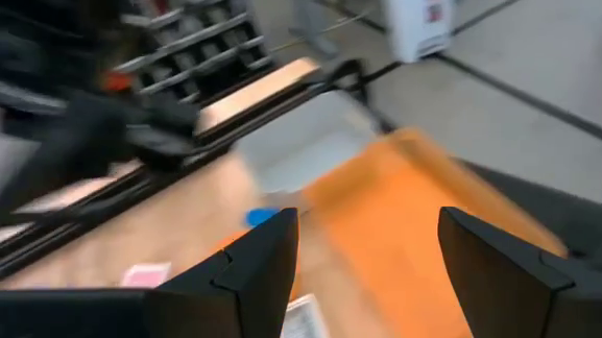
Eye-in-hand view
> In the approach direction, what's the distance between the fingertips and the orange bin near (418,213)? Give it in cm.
In the pointing direction, the distance still to close between the jaws and the orange bin near (418,213) is 32.1 centimeters.
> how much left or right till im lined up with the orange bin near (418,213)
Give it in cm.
Measured sideways from the fingers, the position of the orange bin near (418,213) is 10.6 centimeters to the right.
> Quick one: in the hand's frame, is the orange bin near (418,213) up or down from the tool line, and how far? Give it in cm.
The up/down offset of the orange bin near (418,213) from the tool axis, in the gripper's own frame, is 17.6 centimeters down.
